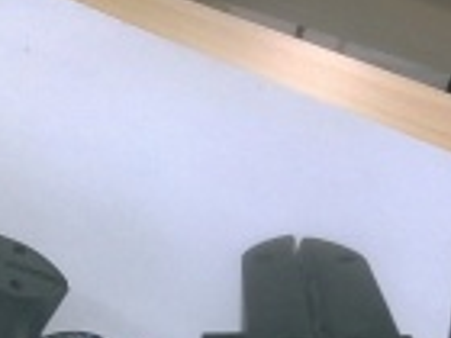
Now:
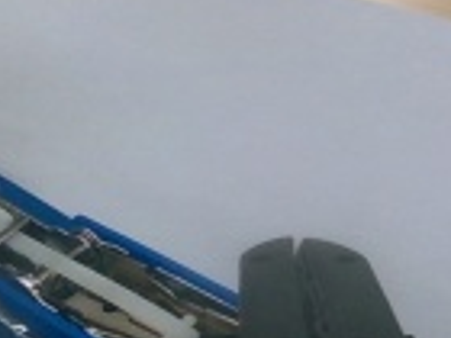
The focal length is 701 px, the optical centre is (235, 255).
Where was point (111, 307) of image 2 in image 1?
out of view
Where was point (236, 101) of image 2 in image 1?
[418, 305]
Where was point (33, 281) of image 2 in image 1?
out of view
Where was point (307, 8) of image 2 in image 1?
out of view
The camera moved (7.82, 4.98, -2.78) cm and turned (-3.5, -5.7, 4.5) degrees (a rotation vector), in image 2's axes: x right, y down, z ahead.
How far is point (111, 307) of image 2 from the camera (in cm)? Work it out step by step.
Match in image 1: out of view, so can't triangulate
Estimated depth ~ 12.8 cm
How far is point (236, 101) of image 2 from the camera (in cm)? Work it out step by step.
Match in image 1: (418, 305)
Lens distortion: small
Corrected for the turn = (418, 305) rotated by (3.5, 5.7, -4.5) degrees = (496, 245)
Disparity in x = 496 - 236 = 260 px
Pixels from centre = 496 - 235 = 261 px
Depth = (focal length * move right - pixels from centre * move ahead) / disparity = (701 * 7.82 - 261 * (-2.78)) / 260 = (5481.82 - (-725.58)) / 260 = 6207.4 / 260 = 23.9 cm
